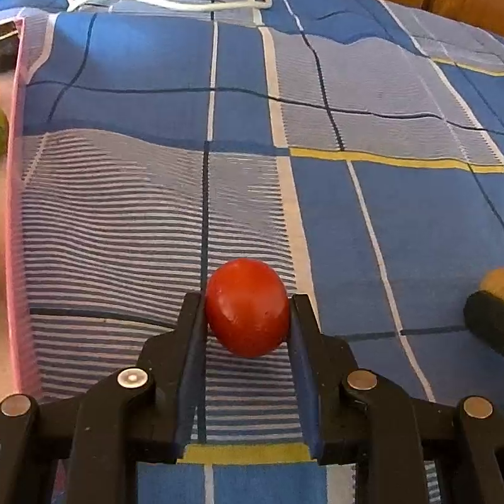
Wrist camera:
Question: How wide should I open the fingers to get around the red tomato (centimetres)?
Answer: 2.5

